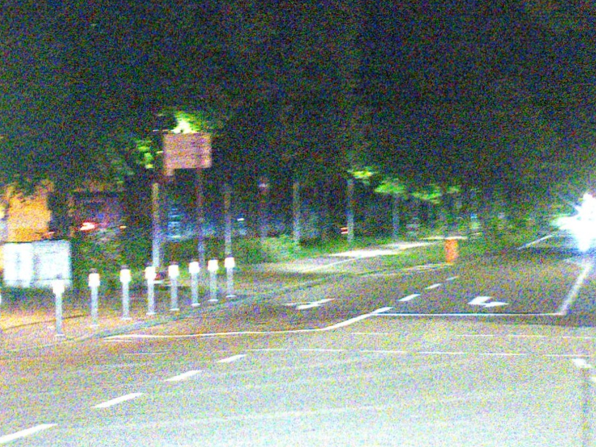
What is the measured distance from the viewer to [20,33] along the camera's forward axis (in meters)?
52.6

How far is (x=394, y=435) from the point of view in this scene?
16.5m

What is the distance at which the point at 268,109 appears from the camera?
61.1 metres

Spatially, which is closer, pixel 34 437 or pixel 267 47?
pixel 34 437

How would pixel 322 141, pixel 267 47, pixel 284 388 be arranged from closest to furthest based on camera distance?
pixel 284 388, pixel 267 47, pixel 322 141

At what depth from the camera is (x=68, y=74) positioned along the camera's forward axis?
51.1 meters

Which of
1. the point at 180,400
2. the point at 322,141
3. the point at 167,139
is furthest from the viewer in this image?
the point at 322,141

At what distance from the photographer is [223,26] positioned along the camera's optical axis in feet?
190

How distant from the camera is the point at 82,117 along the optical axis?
50.9 meters

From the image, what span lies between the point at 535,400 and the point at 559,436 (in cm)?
351

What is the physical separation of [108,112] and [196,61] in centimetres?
323

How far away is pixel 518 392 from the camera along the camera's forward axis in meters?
20.9

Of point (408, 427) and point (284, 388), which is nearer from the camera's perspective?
point (408, 427)

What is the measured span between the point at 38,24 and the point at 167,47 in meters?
4.26

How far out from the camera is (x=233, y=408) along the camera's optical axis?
1865 centimetres

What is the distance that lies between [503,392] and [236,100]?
33.5 m

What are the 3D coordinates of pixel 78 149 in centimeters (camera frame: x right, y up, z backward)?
(-535, 180, -5532)

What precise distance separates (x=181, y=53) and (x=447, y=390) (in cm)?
3553

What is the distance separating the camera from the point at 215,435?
53.7 feet

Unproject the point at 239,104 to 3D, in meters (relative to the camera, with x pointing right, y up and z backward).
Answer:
(-1.38, 2.81, -53.81)

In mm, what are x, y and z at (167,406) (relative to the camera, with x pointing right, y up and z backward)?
(-1081, -1510, -18837)

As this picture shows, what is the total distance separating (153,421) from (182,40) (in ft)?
128

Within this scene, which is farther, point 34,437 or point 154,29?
point 154,29
